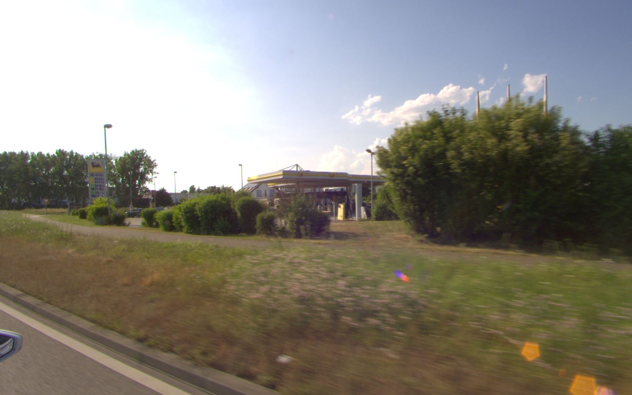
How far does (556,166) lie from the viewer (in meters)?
8.13

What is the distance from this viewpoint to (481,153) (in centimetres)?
859

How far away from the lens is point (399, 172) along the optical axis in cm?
1044

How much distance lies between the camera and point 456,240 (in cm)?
1049

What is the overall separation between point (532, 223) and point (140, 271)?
9.59 metres

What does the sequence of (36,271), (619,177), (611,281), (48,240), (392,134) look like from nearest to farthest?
(611,281) < (36,271) < (619,177) < (392,134) < (48,240)

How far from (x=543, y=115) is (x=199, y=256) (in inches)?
391

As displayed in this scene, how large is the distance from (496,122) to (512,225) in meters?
2.83

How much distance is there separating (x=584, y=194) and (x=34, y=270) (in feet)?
42.5

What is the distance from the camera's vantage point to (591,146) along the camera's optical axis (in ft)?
26.8

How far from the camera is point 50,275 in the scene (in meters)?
6.43

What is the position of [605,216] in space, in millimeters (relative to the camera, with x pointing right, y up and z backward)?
(7267, -458, -8347)

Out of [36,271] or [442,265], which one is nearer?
[442,265]

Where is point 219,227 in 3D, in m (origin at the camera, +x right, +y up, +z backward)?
(-4.49, -1.37, -15.79)

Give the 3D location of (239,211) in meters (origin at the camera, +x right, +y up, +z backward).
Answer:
(-3.53, -0.64, -15.69)

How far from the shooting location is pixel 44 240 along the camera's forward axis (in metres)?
14.3

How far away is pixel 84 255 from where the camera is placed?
9.71 m

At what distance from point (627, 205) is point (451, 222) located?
4.01 meters

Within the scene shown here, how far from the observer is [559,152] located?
328 inches

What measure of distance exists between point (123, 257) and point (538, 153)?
11332 millimetres

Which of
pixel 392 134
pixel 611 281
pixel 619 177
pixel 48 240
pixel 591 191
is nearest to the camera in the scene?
pixel 611 281

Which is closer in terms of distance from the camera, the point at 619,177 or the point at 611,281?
the point at 611,281

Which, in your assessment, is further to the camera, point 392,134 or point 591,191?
point 392,134
